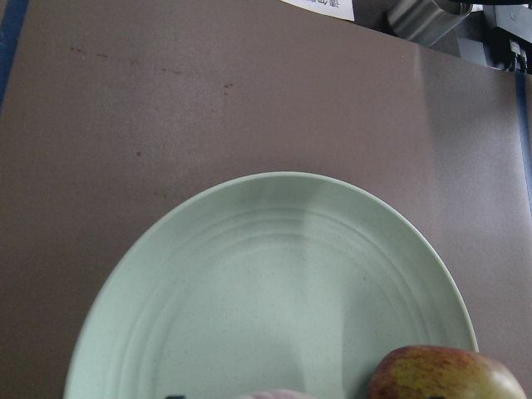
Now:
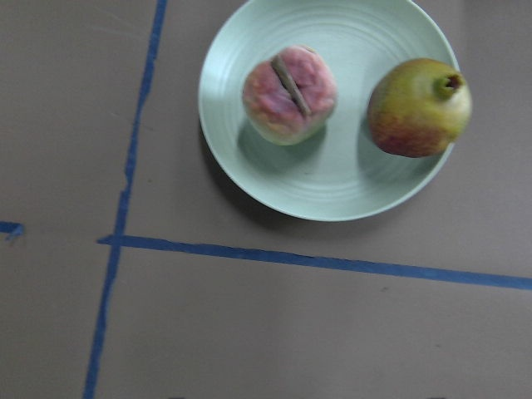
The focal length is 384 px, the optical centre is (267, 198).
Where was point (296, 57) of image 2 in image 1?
out of view
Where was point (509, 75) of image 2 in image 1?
[497, 298]
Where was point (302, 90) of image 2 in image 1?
out of view
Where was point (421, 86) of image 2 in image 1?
out of view
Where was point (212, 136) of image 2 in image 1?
out of view
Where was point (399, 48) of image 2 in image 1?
[389, 278]
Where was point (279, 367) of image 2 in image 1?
out of view
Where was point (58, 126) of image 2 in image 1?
out of view
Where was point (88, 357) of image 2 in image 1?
out of view
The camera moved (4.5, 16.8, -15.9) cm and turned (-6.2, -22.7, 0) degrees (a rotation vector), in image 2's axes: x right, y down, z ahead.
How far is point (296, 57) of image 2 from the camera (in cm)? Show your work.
Same point in image 1: out of view, so can't triangulate
Depth by eye ~ 29.3 cm
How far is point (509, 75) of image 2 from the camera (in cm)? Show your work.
Same point in image 1: (497, 298)
Lens distortion: small
Without the rotation = (497, 298) rotated by (6.2, 22.7, 0) degrees = (775, 288)
Parallax in x = 775 - 509 = 266 px
Pixels from centre = 775 - 267 = 508 px
Depth = (focal length * move right - pixels from centre * move ahead) / parallax = (384 * 4.5 - 508 * (-15.9)) / 266 = (1728 - (-8077.2)) / 266 = 9805.2 / 266 = 36.9 cm
